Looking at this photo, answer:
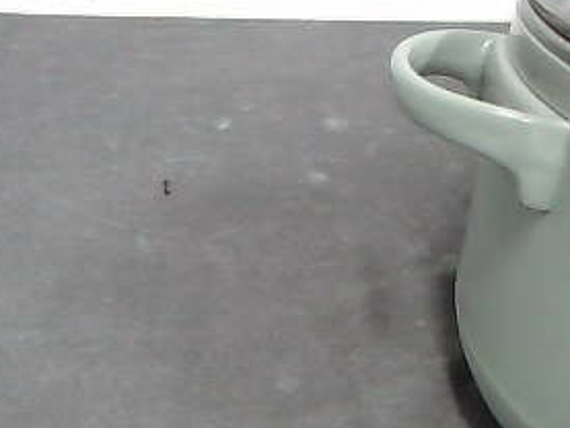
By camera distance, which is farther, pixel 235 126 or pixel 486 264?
pixel 235 126

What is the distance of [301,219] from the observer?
44.9cm

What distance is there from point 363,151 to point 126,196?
0.137 meters

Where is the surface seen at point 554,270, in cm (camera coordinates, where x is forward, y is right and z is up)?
(24.2, 7.1, -1.5)

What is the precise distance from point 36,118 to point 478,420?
334 mm

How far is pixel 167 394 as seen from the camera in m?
0.329

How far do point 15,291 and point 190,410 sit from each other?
0.350 ft

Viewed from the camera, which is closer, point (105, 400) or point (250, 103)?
point (105, 400)

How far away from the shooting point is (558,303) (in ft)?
0.796

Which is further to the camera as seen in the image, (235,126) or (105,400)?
(235,126)

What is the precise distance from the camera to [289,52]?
2.187ft

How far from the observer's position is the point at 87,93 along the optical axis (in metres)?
0.584

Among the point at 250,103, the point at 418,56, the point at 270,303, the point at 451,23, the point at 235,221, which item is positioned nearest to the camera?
the point at 418,56

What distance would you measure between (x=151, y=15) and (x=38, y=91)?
6.62 inches

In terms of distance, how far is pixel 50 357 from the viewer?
34.6 centimetres

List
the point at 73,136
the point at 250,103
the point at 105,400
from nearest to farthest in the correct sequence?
the point at 105,400
the point at 73,136
the point at 250,103

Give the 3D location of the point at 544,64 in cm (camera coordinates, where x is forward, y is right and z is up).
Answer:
(24.7, 6.8, 3.9)

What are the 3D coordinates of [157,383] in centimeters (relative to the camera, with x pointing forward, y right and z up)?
(33.4, -4.6, -6.1)

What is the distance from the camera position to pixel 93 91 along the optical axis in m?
0.588

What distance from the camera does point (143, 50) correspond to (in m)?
0.661

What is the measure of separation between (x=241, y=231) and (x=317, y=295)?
63mm

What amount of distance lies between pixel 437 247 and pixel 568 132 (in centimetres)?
19.8

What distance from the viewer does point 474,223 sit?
0.298 meters
